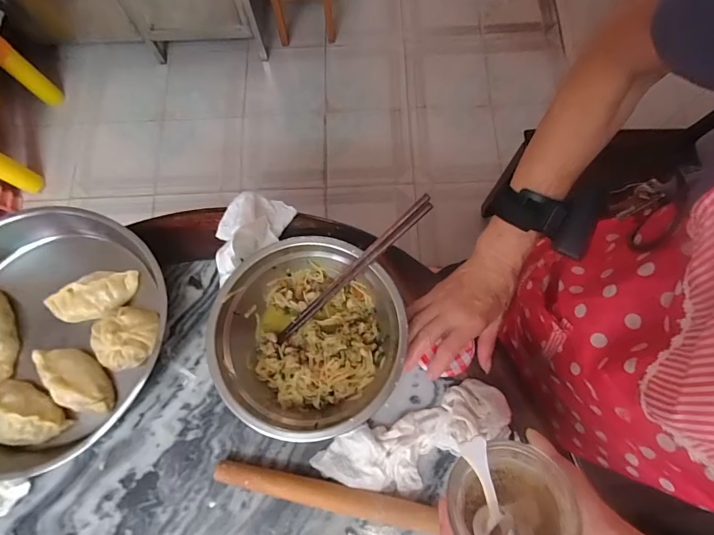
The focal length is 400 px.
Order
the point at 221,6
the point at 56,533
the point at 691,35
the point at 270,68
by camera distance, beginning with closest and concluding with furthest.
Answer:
the point at 691,35 → the point at 56,533 → the point at 221,6 → the point at 270,68

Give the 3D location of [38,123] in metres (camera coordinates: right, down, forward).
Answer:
(-1.215, -0.550, 1.519)

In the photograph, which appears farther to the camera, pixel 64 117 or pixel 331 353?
pixel 64 117

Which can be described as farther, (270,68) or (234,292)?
(270,68)

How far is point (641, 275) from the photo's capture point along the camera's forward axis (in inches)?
13.86

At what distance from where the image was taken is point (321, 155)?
150.9 centimetres

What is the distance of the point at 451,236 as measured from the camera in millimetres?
1490

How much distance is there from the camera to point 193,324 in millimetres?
501

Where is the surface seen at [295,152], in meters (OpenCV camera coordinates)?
(-0.239, -0.448, 1.552)

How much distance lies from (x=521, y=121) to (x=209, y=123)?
1.228 metres

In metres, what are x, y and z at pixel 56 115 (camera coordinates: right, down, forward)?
(-1.157, -0.584, 1.534)

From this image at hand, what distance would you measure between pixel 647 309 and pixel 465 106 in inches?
54.80

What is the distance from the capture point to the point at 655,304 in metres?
0.342

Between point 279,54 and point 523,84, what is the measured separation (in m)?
0.972

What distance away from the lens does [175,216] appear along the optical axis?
545 millimetres

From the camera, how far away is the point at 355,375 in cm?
44.9

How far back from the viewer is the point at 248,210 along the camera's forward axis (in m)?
0.517

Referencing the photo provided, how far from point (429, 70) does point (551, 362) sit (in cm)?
144.0

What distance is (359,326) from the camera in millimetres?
472

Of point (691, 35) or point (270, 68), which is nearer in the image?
point (691, 35)

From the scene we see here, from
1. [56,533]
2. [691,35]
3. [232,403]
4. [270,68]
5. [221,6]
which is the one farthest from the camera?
[270,68]

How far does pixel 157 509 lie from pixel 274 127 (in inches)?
57.57

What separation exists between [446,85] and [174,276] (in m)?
1.426
